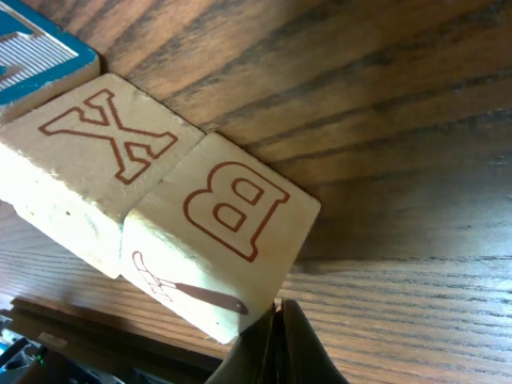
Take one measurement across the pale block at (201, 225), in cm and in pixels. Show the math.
Actual size ≈ 3.1 cm
Edge pixels: (150, 191), (282, 280)
Size in the image = sqrt((282 - 150)^2 + (280 - 191)^2) = 159 px
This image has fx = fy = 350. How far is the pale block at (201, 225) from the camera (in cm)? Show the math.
Distance from the camera = focal length * actual size / size in the image = 350 * 3.1 / 159 = 6.8 cm
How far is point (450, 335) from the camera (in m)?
0.09
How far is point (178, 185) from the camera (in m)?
0.07
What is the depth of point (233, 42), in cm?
6.4
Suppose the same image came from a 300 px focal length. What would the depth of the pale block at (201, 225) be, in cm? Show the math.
Distance from the camera = focal length * actual size / size in the image = 300 * 3.1 / 159 = 5.8 cm
